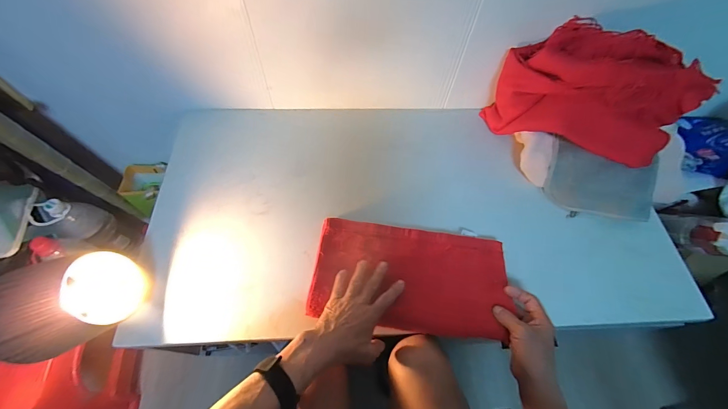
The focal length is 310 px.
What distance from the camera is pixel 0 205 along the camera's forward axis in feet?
2.080

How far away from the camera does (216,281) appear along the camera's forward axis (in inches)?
21.30

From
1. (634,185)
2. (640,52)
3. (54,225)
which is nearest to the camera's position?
(640,52)

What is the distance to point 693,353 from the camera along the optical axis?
0.899 metres

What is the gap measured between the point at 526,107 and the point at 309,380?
609mm

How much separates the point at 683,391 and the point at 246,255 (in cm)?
124.6

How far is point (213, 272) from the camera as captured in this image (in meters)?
0.543

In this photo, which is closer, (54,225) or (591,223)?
(591,223)

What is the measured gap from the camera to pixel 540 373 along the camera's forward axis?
41.1 centimetres

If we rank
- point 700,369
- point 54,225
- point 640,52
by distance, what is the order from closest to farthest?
point 640,52 < point 54,225 < point 700,369

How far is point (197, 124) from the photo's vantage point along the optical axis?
2.188 ft

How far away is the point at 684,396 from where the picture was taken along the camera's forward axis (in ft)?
2.887

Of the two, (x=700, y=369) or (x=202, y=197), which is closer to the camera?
(x=202, y=197)

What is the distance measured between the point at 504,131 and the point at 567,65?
0.166 meters

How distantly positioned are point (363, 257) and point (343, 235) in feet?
0.175

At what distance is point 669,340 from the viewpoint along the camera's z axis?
925 millimetres

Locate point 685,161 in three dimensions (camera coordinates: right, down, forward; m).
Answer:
(0.725, -0.097, 0.704)

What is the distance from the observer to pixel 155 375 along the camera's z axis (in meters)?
0.833

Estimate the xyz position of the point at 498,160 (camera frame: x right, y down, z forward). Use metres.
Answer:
(0.303, -0.100, 0.701)

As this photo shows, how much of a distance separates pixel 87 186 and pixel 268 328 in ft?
1.974

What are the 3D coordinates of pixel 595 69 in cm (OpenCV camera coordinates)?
(38.8, -22.6, 52.5)

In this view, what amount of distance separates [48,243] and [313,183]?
0.566 m

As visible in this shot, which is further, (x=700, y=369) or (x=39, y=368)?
(x=700, y=369)
